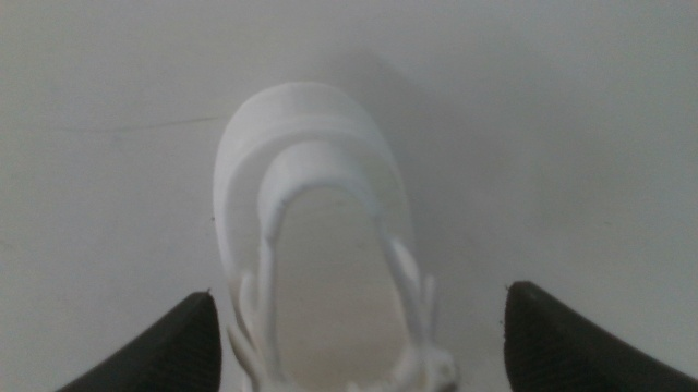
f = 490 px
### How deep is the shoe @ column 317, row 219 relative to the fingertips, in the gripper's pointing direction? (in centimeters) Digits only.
1.8

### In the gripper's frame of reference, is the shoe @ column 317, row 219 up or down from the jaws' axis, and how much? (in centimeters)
up by 1.8

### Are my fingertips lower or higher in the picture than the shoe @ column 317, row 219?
lower

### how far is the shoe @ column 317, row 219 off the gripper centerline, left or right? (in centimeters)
left by 1.3

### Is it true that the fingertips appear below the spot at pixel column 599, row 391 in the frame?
no

